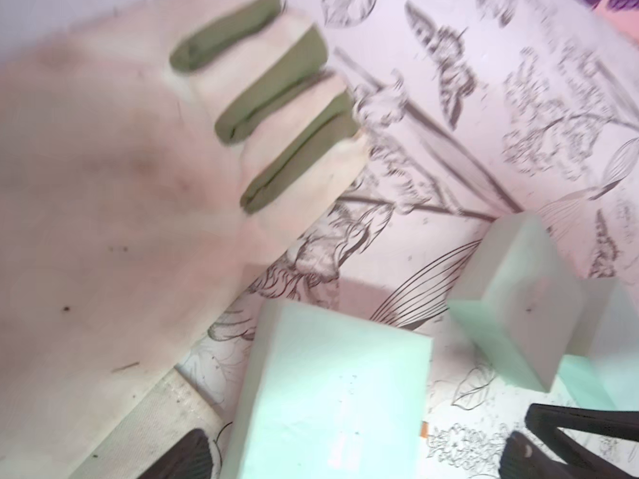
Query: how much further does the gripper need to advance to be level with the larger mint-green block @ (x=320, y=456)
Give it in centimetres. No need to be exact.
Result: 3 cm
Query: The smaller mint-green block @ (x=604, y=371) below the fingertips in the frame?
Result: no
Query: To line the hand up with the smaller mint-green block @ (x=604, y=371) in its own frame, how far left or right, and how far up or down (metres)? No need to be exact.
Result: right: 0.21 m / down: 0.10 m
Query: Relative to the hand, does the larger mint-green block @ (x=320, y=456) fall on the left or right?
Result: left
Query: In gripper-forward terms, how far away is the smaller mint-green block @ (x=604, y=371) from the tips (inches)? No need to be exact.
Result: 5 in
